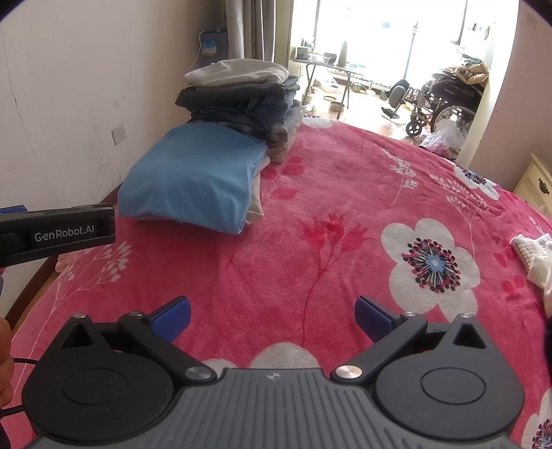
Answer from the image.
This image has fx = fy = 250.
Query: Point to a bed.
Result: (345,214)
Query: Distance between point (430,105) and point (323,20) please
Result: Roughly 4.3 ft.
